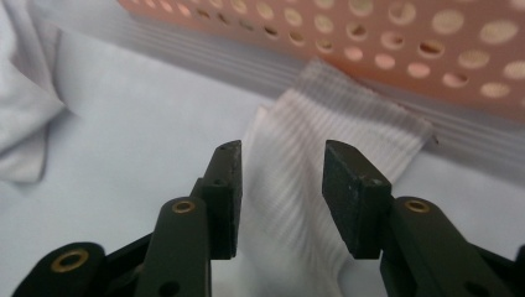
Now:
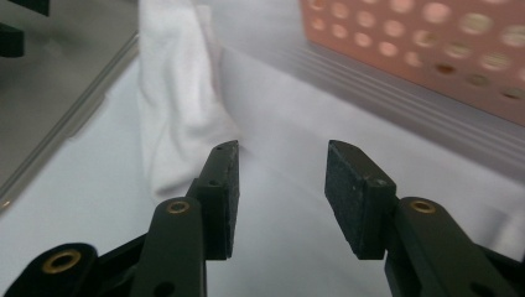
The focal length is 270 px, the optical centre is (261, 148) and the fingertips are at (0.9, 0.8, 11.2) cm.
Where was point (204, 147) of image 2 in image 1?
[17, 116]
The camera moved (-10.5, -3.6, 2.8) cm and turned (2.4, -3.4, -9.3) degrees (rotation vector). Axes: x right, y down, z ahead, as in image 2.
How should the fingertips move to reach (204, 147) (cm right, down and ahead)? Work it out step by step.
In image 1: (17, 116)
Lens distortion: small
With the camera's turn undone = (17, 116) rotated by (-2.4, 3.4, 9.3) degrees = (53, 93)
Parallax in x = 53 - 204 = -151 px
Pixels from centre = 53 - 261 = -208 px
Depth = (focal length × move right - pixels from centre × move ahead) / parallax = (270 × (-10.5) - (-208) × 2.8) / (-151) = (-2835 - (-582.4)) / (-151) = -2252.6 / (-151) = 14.9 cm
Right of the camera = (x - centre x) × depth / focal length = (204 - 261) × 14.9 / 270 = -3.1 cm
Down from the camera = (y - centre y) × depth / focal length = (147 - 148) × 14.9 / 270 = -0.1 cm
Offset = (right, down, depth) - fingertips = (-3.1, -0.1, 14.9) - (0.9, 0.8, 11.2) = (-4.0, -0.9, 3.7) cm
If I closed now, would that point be between the fingertips? no
